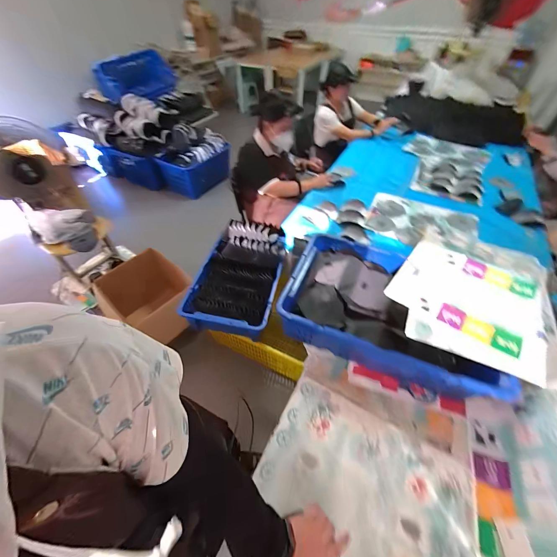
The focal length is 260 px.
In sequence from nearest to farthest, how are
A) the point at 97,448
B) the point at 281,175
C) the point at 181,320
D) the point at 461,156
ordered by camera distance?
1. the point at 97,448
2. the point at 181,320
3. the point at 281,175
4. the point at 461,156

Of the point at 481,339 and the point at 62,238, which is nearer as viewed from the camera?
the point at 481,339

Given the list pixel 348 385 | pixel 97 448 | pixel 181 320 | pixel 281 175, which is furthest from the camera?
pixel 281 175

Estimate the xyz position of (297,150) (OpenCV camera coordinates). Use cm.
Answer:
(18.9, -130.3, 262.2)

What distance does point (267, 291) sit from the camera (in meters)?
1.348

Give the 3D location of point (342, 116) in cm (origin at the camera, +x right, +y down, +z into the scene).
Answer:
(51.6, -131.9, 210.9)

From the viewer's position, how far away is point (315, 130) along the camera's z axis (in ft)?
7.734

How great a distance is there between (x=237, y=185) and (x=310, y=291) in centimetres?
120.1

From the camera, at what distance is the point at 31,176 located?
1.206 m

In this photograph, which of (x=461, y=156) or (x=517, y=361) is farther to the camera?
(x=461, y=156)

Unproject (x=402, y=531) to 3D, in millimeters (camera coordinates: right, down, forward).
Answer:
(286, 584, 613)

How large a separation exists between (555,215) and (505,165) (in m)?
0.548

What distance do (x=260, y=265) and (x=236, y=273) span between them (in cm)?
14.0

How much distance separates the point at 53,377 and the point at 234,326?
102.7 cm

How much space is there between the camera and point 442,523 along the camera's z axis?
61.8 cm

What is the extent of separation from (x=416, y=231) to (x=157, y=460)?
1.400 m

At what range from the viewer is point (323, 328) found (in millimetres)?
781

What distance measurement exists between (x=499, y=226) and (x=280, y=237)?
1228 millimetres

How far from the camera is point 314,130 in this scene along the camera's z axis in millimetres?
2368

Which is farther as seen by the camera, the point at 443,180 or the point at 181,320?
the point at 443,180

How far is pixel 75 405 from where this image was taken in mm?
193

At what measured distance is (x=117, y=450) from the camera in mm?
239

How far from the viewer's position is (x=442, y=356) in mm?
814
